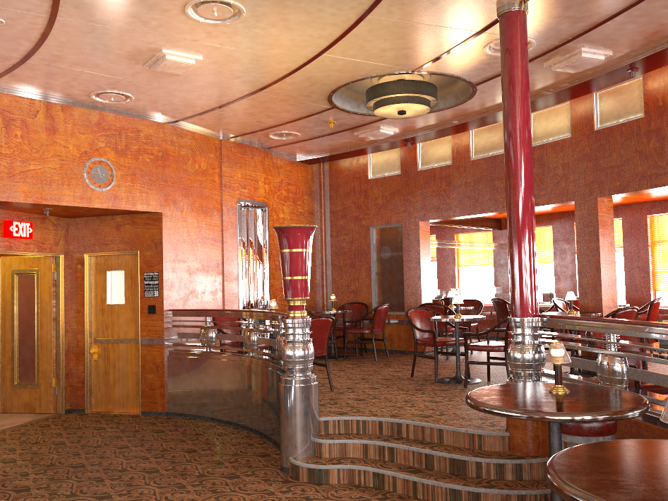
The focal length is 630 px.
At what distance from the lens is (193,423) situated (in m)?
7.05

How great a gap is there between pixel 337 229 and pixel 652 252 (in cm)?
499

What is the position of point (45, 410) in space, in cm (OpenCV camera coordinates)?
(-360, 199, 783)

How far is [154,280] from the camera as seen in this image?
7610mm

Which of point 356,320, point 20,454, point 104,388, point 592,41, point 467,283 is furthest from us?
point 467,283

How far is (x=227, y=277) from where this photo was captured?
8.58 m

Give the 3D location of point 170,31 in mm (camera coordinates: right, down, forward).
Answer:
(-1322, -1771, 5075)

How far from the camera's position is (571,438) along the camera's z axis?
346 centimetres

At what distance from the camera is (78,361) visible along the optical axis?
7883mm

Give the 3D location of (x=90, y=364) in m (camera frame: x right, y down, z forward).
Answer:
(-3.07, 1.43, 7.89)

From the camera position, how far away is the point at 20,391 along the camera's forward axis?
7909 mm

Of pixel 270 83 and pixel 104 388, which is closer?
pixel 270 83

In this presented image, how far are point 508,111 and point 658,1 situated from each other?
4.68ft

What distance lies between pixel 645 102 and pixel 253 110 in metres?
4.36

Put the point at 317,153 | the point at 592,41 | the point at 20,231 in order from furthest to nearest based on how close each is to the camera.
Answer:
the point at 317,153 > the point at 20,231 > the point at 592,41

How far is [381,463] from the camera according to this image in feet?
15.9

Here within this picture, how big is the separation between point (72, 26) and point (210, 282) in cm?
405

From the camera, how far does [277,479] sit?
195 inches

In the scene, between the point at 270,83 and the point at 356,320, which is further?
the point at 356,320

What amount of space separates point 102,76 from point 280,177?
4.08 metres

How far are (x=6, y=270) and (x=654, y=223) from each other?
929cm

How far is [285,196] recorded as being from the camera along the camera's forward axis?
9995 millimetres

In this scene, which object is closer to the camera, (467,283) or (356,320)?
(356,320)
